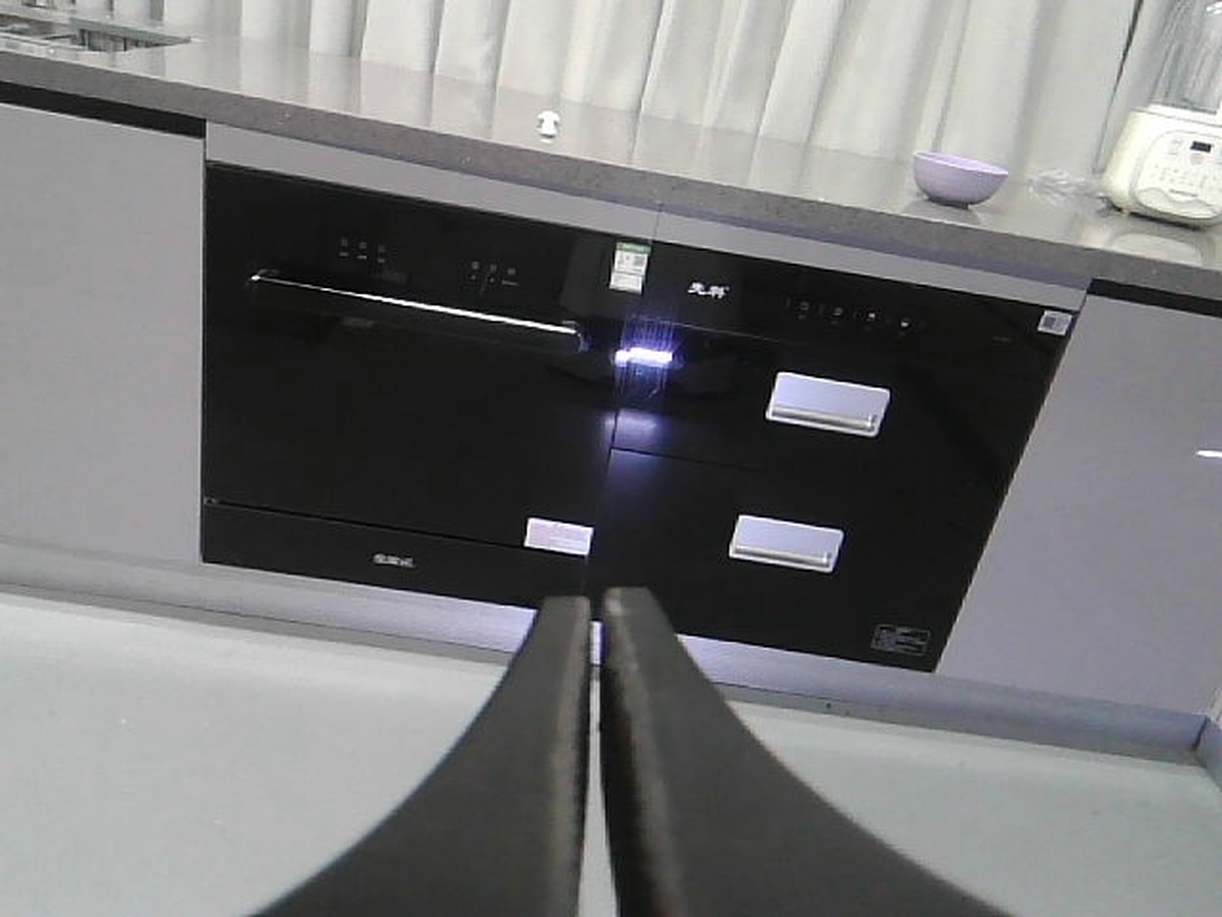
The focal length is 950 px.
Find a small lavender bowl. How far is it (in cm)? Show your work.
Position in the image: (959, 176)
Edges: (913, 174), (999, 188)
Span in the image = sqrt((999 - 913)^2 + (188 - 174)^2) = 87 px
True span ≈ 11.6 cm
Depth = focal length * true span / span in the image = 950 * 11.6 / 87 = 126.7 cm
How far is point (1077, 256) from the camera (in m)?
1.228
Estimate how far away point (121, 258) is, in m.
1.256
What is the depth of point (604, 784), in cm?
12.2
